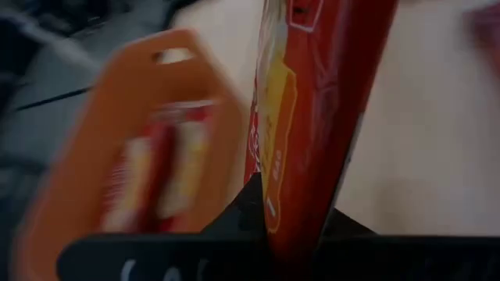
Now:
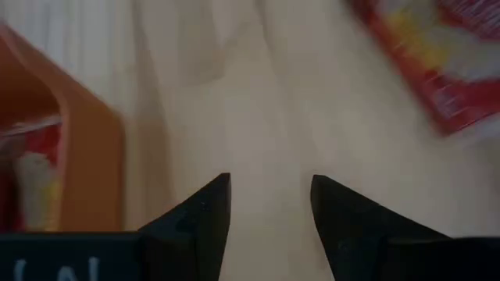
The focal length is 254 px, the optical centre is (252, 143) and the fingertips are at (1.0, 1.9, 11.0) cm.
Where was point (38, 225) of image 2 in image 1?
[190, 165]
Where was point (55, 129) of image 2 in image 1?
[204, 109]
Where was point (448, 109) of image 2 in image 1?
out of view
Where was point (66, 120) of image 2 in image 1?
[217, 108]
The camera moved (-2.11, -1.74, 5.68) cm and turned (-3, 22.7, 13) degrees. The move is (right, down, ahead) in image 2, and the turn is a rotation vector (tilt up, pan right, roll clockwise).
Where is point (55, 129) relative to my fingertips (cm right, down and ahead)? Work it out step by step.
Match in image 1: (204, 109)
Lens distortion: small, but the parallax is too slight for a reliable depth
Depth ≈ 19.5 cm
Right of the camera ≈ -15.3 cm
Down from the camera ≈ -1.0 cm
Offset = (right, down, depth) - fingertips = (-15.3, -1.0, 19.5) - (1.0, 1.9, 11.0) = (-16.3, -2.9, 8.5) cm
Would closing now pinch that exact spot? no
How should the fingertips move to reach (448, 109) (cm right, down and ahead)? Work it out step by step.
Match in image 1: out of view, so can't triangulate
Depth ≈ 18.0 cm
Right of the camera ≈ 14.1 cm
Down from the camera ≈ -2.4 cm
Offset = (right, down, depth) - fingertips = (14.1, -2.4, 18.0) - (1.0, 1.9, 11.0) = (13.1, -4.3, 7.0) cm
Would closing now pinch that exact spot? no
